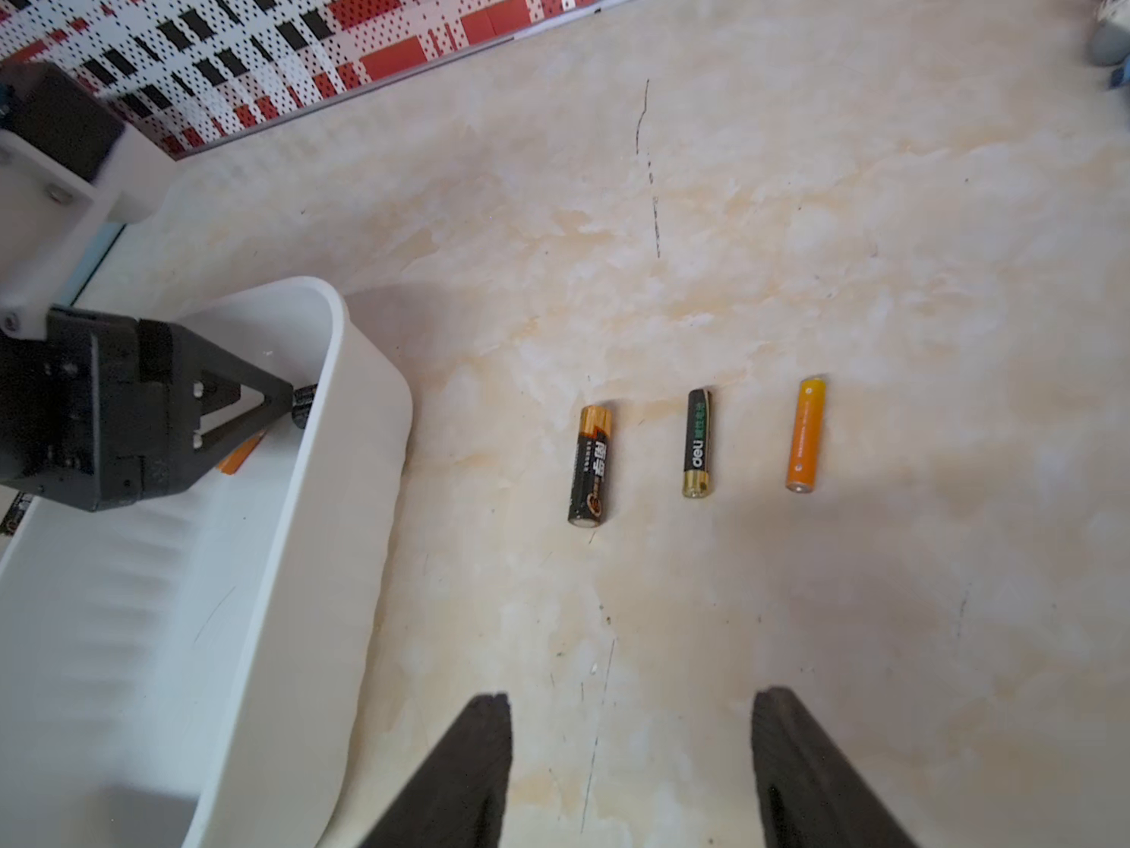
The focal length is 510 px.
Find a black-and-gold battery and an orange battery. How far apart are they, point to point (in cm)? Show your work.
Black-and-gold battery: at (591, 459), depth ≈ 22.0 cm
Orange battery: at (814, 386), depth ≈ 20.5 cm
Difference across the image ≈ 9.4 cm
Depth difference = 22.0 - 20.5 = 1.5 cm
Distance = √(difference across the image² + depth difference²) = √(9.4² + 1.5²) = 9.5 cm
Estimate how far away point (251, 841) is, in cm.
16.9
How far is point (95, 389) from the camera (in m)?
0.18
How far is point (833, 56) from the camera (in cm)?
29.2
